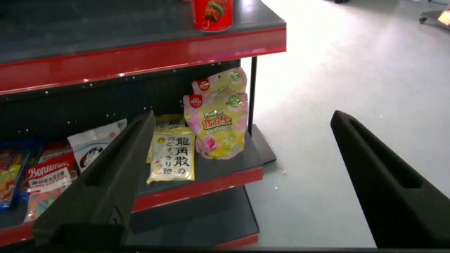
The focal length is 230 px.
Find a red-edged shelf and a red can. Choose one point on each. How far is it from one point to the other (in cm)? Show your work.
Red-edged shelf: at (140, 60), depth ~ 34.5 cm
Red can: at (211, 14), depth ~ 34.3 cm
Difference across the image ~ 12.5 cm
Depth difference = 34.5 - 34.3 = 0.2 cm
Distance = sqrt(difference across the image**2 + depth difference**2) = sqrt(12.5**2 + 0.2**2) = 12.5 cm
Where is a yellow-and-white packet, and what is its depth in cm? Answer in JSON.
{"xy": [172, 158], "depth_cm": 68.0}
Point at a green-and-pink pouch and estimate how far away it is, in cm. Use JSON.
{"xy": [214, 130], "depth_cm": 64.4}
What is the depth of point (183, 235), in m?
0.962
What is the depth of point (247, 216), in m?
1.007
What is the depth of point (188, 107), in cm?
61.6
